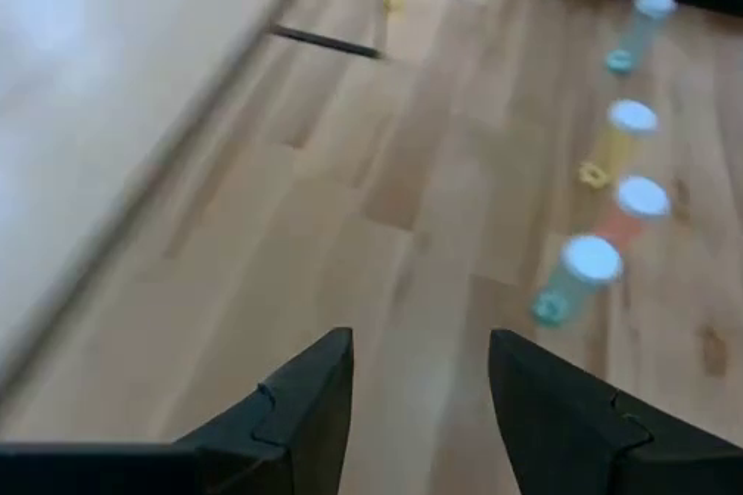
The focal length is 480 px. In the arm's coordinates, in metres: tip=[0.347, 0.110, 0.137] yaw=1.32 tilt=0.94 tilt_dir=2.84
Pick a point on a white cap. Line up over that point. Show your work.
White cap: pixel (591, 258)
Where the gripper would land: (385, 480)
Gap right in the picture ≈ 0.100 m
Gap up in the picture ≈ 0.094 m
Picture right, in the arm's axes = (cos(yaw), sin(yaw)) = (cos(1.32), sin(1.32)) = (0.248, 0.969)
Picture up, in the arm's axes = (-sin(yaw), cos(yaw)) = (-0.969, 0.248)
Move = gap right × picture right + gap up × picture up = 0.100 × (0.248, 0.969) + 0.094 × (-0.969, 0.248) = (-0.066, 0.120) m
Goal = tip + move = (0.347, 0.110) + (-0.066, 0.120) = (0.281, 0.230) m
Distance to move = √((-0.066)² + 0.120²) = 0.137 m
Lined up to begin with (within 0.02 m)? 0.137 ≥ 0.02, so no
